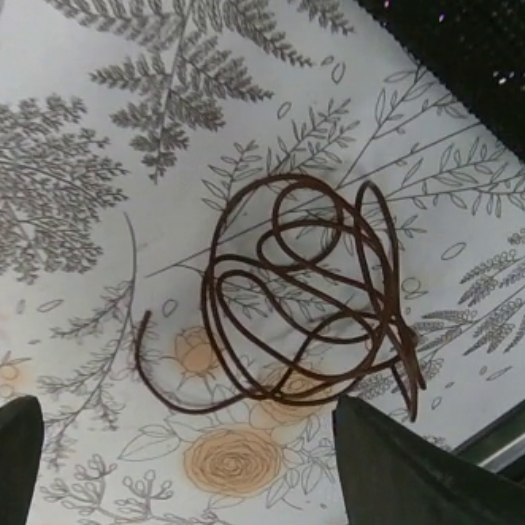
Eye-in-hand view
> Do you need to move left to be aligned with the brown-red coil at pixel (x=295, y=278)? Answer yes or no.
No.
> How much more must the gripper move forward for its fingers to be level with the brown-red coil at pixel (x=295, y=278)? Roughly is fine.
6 centimetres.
